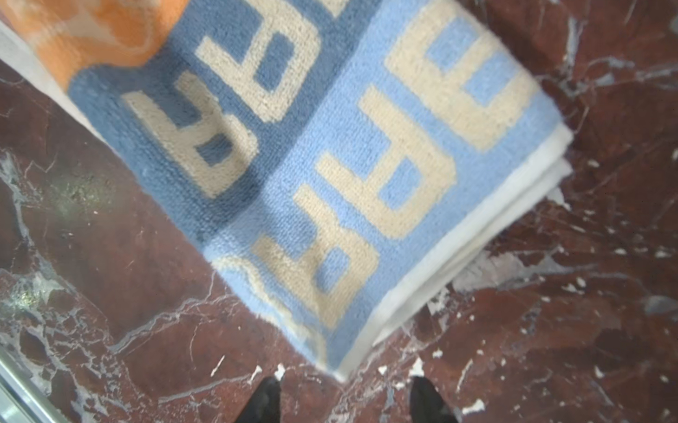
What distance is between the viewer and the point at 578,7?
10.3 cm

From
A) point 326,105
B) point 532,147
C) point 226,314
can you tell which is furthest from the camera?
point 226,314

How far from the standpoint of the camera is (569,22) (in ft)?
0.343

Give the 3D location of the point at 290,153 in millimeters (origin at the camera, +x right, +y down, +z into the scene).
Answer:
(-18, -20, 117)

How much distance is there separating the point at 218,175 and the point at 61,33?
65 millimetres

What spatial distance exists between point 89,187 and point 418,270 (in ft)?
0.562

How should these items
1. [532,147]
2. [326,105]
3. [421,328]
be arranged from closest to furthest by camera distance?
1. [532,147]
2. [326,105]
3. [421,328]

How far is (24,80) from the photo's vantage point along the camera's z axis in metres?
0.164

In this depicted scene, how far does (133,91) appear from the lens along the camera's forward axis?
0.359 feet

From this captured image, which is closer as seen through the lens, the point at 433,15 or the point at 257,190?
the point at 433,15

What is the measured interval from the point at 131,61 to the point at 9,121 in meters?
0.119

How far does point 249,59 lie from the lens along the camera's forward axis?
0.379ft

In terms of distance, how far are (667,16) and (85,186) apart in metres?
0.250

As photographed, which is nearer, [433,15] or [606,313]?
[433,15]

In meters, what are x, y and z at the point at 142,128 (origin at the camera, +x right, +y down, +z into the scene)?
(-0.066, -0.026, 0.106)

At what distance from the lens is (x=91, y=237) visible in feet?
0.565

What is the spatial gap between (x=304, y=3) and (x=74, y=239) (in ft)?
0.565

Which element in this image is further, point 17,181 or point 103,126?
point 17,181

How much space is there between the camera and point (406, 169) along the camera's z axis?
0.105 m

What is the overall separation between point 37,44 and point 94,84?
2.2 centimetres

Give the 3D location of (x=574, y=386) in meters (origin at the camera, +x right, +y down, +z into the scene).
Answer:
(0.094, 0.066, 0.125)

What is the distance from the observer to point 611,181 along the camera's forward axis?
109 mm

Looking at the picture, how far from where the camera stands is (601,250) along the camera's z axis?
11.4 cm
